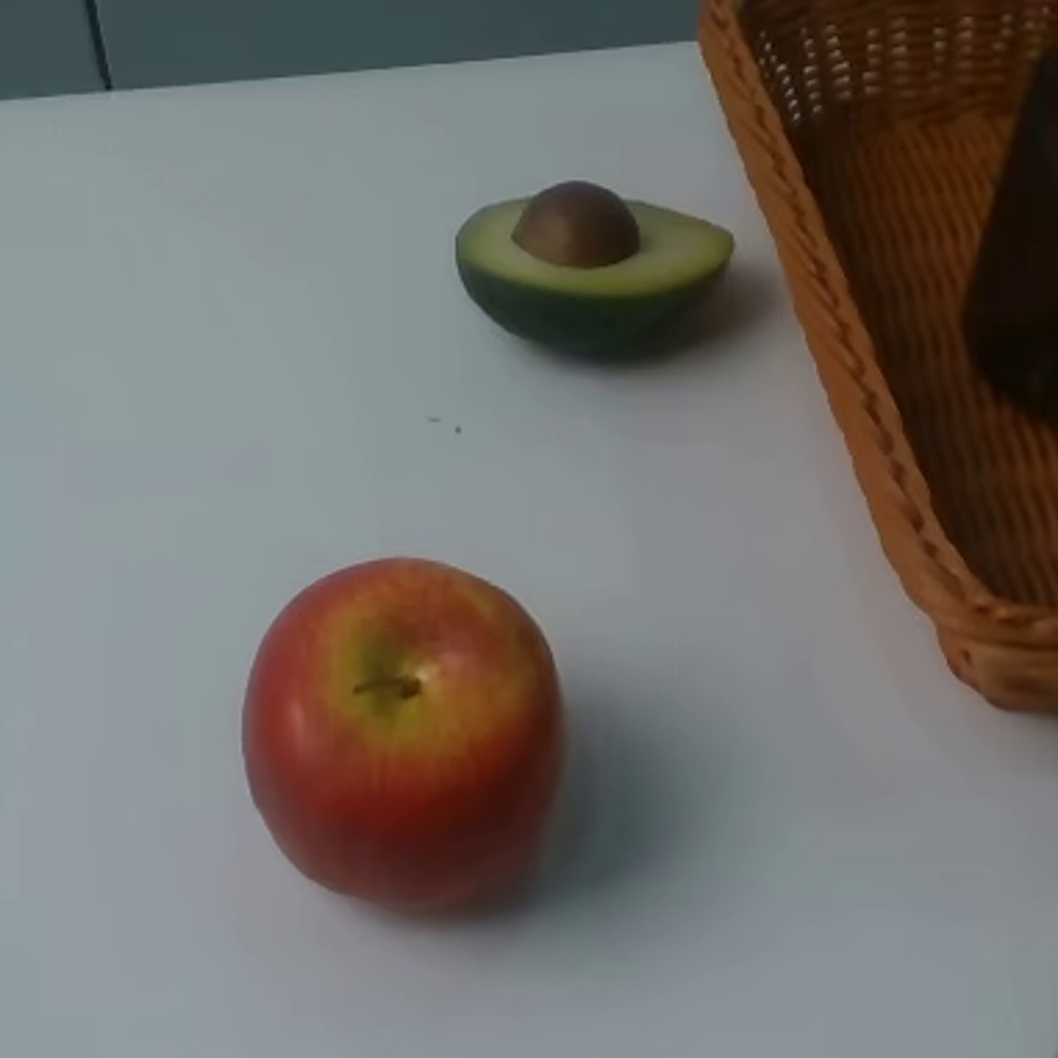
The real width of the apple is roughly seven centimetres.
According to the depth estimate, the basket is forty-three centimetres from the camera.
